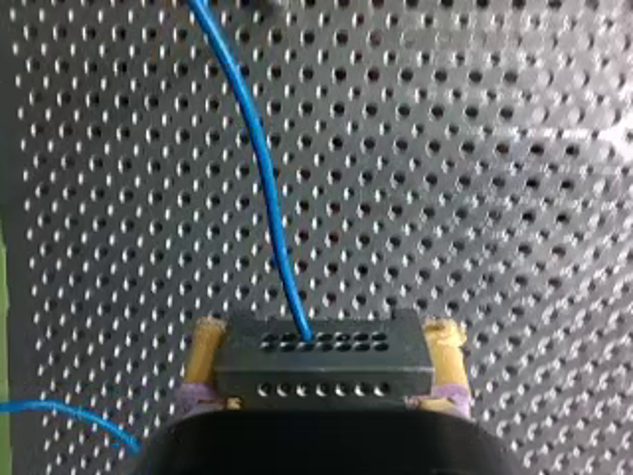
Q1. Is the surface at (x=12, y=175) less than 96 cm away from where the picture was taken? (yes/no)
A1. Yes

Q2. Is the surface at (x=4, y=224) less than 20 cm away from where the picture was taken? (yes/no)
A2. No

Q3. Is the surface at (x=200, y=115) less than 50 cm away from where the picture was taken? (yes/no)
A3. Yes

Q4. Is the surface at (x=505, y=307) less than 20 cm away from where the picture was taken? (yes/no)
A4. No

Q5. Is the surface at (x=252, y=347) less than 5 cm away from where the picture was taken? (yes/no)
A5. No

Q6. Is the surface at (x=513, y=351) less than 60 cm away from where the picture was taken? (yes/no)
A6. Yes

